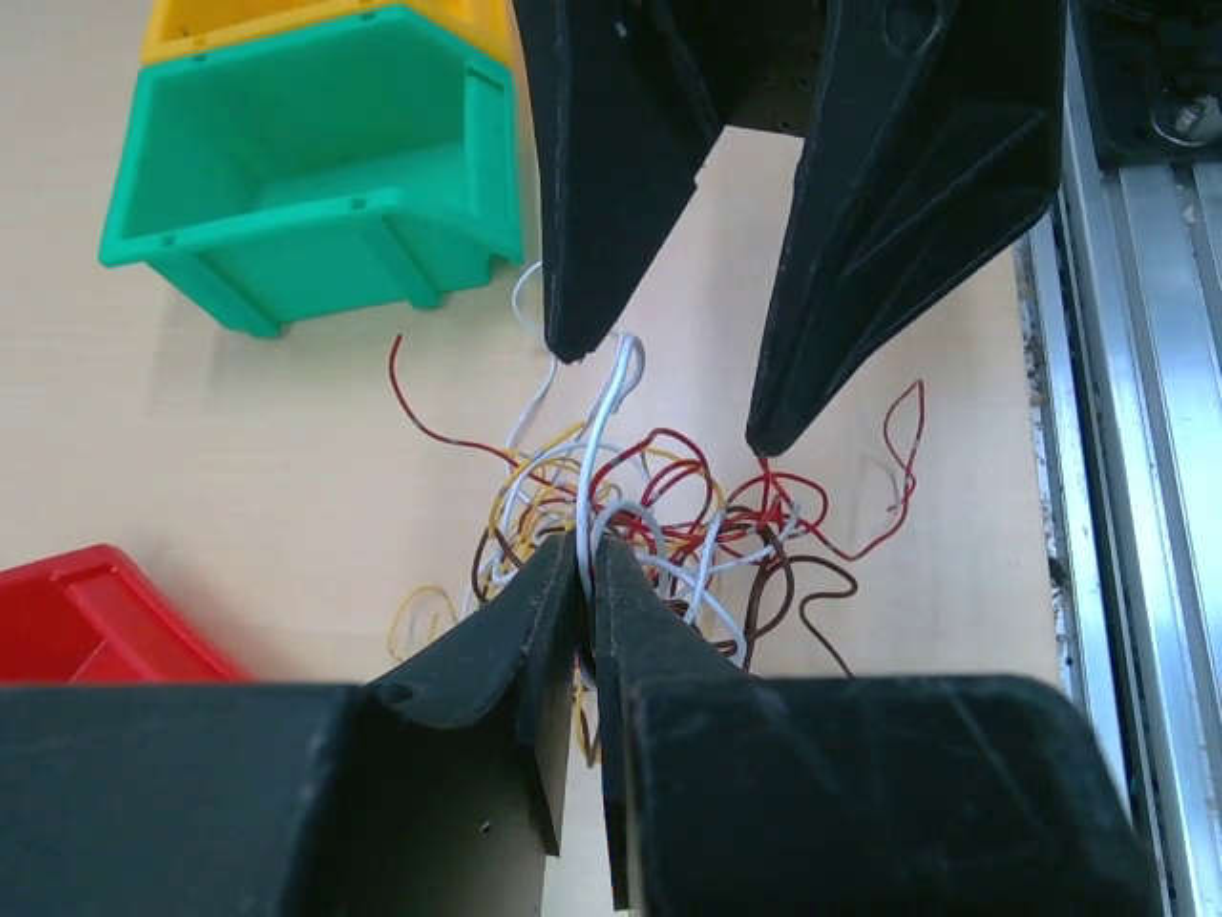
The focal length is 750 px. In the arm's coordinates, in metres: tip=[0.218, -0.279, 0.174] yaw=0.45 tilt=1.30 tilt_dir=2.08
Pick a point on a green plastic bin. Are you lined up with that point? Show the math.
Green plastic bin: pixel (319, 170)
Spot straight below the gripper: (587, 550)
Error right in the image ~ -0.197 m
Error up in the image ~ 0.281 m
Image right, in the arm's axes = (cos(yaw), sin(yaw)) = (cos(0.45), sin(0.45)) = (0.900, 0.435)
Image up, in the arm's axes = (-sin(yaw), cos(yaw)) = (-0.435, 0.900)
Move = error right * image right + error up * image up = -0.197 * (0.900, 0.435) + 0.281 * (-0.435, 0.900) = (-0.300, 0.167) m
Goal = tip + move = (0.218, -0.279) + (-0.300, 0.167) = (-0.082, -0.112) m
Length of the move = sqrt((-0.300)**2 + 0.167**2) = 0.343 m
Lined up (within 0.02 m)? 0.343 >= 0.02, so no
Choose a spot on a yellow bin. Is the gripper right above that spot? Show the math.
Yellow bin: pixel (184, 27)
Spot straight below the gripper: (587, 550)
Error right in the image ~ -0.243 m
Error up in the image ~ 0.324 m
Image right, in the arm's axes = (cos(yaw), sin(yaw)) = (cos(0.45), sin(0.45)) = (0.900, 0.435)
Image up, in the arm's axes = (-sin(yaw), cos(yaw)) = (-0.435, 0.900)
Move = error right * image right + error up * image up = -0.243 * (0.900, 0.435) + 0.324 * (-0.435, 0.900) = (-0.360, 0.186) m
Goal = tip + move = (0.218, -0.279) + (-0.360, 0.186) = (-0.142, -0.093) m
Length of the move = sqrt((-0.360)**2 + 0.186**2) = 0.405 m
Lined up (within 0.02 m)? 0.405 >= 0.02, so no
